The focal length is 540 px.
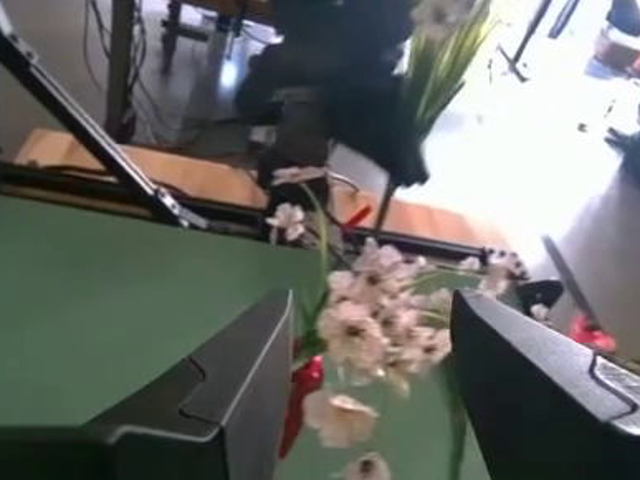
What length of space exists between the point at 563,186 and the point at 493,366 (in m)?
3.387

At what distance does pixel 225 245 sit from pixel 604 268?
243.8 centimetres

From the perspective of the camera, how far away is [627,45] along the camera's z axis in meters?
4.039

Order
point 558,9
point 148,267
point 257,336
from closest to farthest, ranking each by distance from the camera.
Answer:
point 257,336, point 148,267, point 558,9

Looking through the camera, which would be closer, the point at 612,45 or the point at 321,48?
the point at 321,48

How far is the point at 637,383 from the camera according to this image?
2.63 inches

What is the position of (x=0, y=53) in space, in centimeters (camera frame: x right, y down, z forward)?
(-30.9, -18.1, 51.9)

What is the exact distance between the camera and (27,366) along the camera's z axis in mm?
505

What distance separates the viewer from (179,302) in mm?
610

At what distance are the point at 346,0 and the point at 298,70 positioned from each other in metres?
0.068

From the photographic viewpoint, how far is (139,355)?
0.548m

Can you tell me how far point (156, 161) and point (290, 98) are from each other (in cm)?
49.2

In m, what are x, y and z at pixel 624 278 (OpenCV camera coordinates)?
(1.490, 0.190, 2.579)

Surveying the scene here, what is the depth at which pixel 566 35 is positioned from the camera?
4.278 m

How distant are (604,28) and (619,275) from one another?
251.7cm

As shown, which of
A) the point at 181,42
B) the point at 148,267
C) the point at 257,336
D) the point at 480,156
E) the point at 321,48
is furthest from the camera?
the point at 480,156

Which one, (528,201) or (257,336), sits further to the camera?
(528,201)

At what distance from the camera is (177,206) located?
674 mm

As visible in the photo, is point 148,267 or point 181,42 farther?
point 181,42

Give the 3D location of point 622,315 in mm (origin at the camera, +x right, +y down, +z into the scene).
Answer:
(1350, 335, 2353)

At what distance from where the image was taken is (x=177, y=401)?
6.4 centimetres

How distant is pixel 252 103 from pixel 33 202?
0.427 metres

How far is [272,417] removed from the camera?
0.085 meters
